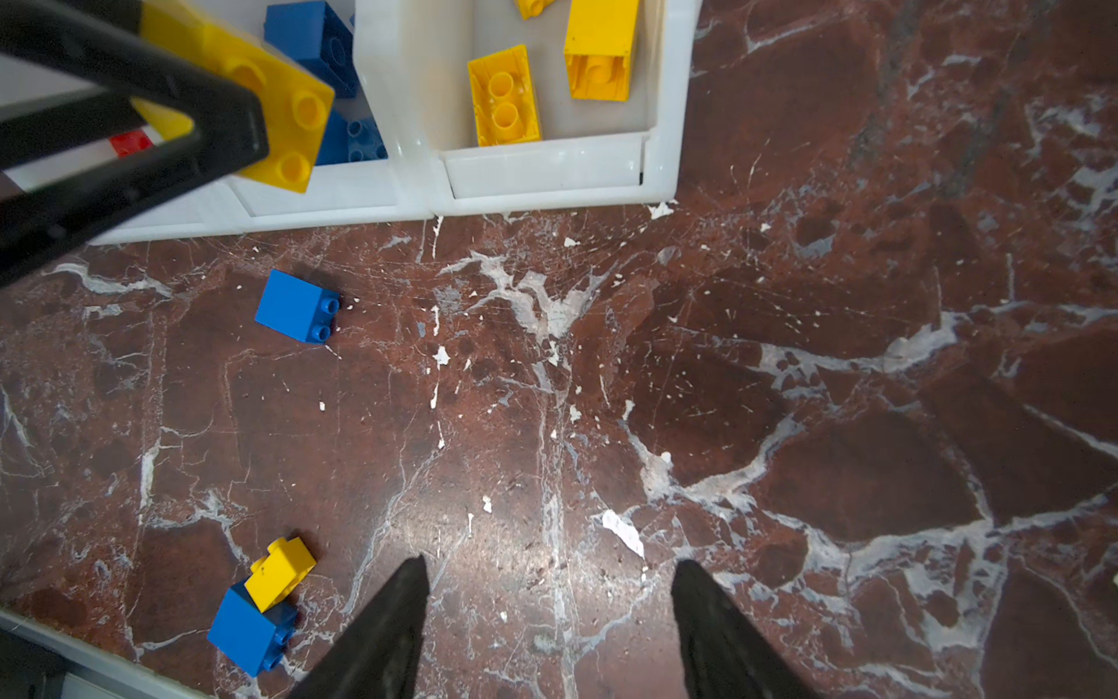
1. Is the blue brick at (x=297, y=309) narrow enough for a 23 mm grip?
nope
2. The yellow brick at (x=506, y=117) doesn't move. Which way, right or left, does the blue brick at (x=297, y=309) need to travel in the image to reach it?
right
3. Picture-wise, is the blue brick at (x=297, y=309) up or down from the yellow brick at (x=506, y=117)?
down
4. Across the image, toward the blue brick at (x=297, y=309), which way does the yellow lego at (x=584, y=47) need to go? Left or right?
left
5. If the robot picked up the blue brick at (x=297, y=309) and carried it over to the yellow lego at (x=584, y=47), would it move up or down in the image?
up
